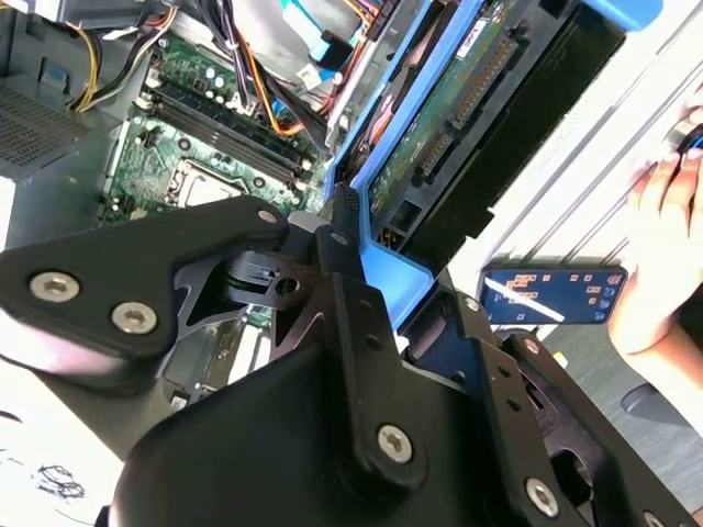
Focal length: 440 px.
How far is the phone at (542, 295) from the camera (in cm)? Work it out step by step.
Actual size ≈ 16.2 cm
Opposite edges: (479, 296), (618, 295)
Size in pixels = √((618 - 479)² + (296 - 295)²) = 139 px
Depth = focal length × actual size / size in pixels = 440 × 16.2 / 139 = 51.3 cm
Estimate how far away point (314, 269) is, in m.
0.105
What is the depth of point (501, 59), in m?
0.110
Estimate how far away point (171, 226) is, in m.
0.088
